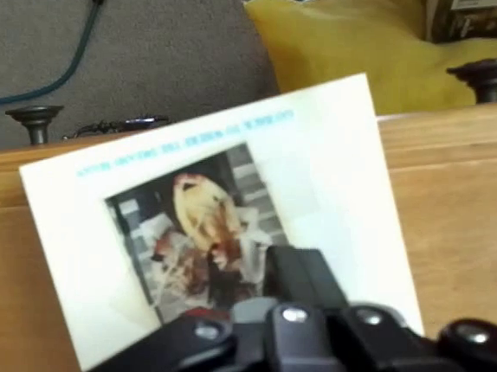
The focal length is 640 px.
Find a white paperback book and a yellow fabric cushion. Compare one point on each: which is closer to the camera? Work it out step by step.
White paperback book: at (165, 205), depth ≈ 19.0 cm
Yellow fabric cushion: at (334, 36), depth ≈ 43.3 cm
Comparison: 19.0 < 43.3
Answer: white paperback book
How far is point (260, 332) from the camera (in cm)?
13.0
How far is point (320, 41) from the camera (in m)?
0.433
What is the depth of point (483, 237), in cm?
18.9
